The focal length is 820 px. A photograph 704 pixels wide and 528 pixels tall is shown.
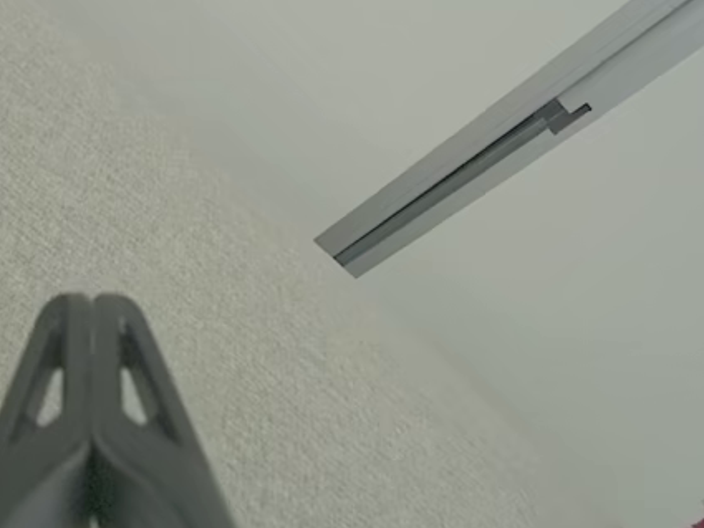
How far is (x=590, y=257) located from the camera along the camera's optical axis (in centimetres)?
86.2

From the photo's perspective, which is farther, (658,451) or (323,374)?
(658,451)

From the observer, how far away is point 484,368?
3.048ft

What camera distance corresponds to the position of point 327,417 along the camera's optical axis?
13.68 inches

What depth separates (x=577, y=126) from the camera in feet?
2.586

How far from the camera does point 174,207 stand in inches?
14.24

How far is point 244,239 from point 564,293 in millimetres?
545

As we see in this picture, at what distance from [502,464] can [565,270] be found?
1.376 ft

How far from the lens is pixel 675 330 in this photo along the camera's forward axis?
910 mm

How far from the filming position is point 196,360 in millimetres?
293

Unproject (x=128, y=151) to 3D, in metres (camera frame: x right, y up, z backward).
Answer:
(-0.100, 0.053, -0.362)

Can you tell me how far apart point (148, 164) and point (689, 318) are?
2.229 feet

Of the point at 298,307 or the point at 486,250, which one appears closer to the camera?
the point at 298,307

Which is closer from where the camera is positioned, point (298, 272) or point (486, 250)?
point (298, 272)

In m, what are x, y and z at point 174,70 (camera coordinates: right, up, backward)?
(-0.156, 0.178, -0.726)

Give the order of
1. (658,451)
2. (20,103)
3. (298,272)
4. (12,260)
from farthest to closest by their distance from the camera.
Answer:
1. (658,451)
2. (298,272)
3. (20,103)
4. (12,260)

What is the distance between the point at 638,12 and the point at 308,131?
275 millimetres

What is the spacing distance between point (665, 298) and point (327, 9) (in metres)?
0.436

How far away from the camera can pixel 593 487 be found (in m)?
1.022

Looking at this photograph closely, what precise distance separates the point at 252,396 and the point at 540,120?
54.8 centimetres

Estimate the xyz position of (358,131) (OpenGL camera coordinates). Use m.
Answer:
(0.004, 0.122, -0.773)

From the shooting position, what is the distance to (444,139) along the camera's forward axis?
0.782 metres

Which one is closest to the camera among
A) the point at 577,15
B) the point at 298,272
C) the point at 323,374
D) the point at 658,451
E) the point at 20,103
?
the point at 20,103
